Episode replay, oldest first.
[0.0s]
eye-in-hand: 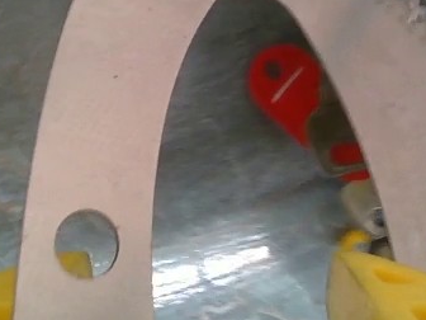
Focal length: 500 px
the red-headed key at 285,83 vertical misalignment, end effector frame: Up 0.4 inches.
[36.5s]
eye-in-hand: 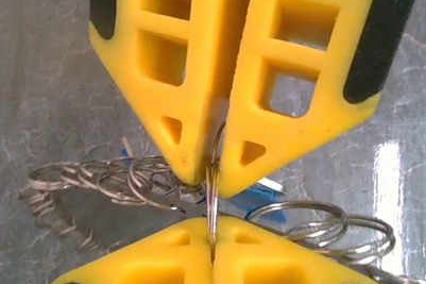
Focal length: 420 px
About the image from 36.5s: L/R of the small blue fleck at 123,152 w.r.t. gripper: Left.
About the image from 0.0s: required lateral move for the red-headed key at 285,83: Right.
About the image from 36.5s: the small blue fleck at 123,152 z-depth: 9.4 inches.
